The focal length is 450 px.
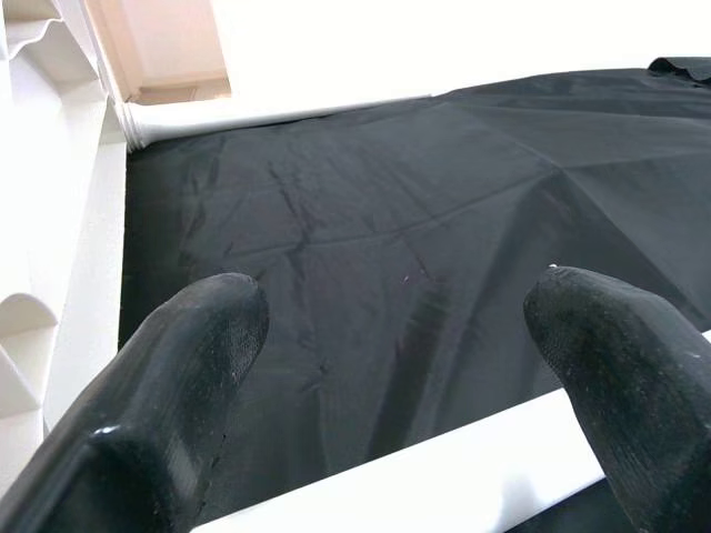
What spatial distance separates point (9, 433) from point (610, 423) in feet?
0.440

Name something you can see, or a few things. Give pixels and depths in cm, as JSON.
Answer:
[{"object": "leg", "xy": [444, 479], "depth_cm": 14.8}]

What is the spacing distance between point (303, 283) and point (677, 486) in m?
0.221

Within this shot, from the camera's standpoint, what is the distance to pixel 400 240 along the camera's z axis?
30.0cm

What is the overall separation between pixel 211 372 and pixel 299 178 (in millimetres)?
333

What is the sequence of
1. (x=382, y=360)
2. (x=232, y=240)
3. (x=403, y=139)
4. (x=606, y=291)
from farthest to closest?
(x=403, y=139)
(x=232, y=240)
(x=382, y=360)
(x=606, y=291)

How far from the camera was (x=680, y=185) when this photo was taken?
333mm

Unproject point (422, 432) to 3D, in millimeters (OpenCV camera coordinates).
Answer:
(24, 66, 180)

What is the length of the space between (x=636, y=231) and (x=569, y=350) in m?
0.250

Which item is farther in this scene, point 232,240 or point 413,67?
point 413,67

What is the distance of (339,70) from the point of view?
1.803 feet

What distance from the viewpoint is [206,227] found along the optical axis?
32.6 cm

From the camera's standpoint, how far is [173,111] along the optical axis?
1.470ft

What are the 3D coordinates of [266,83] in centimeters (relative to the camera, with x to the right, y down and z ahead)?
(-11.7, -21.9, 54.0)

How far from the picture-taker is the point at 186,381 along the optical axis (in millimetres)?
63

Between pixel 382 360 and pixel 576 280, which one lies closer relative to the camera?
pixel 576 280

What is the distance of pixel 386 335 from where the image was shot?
228 mm

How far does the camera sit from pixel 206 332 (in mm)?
70
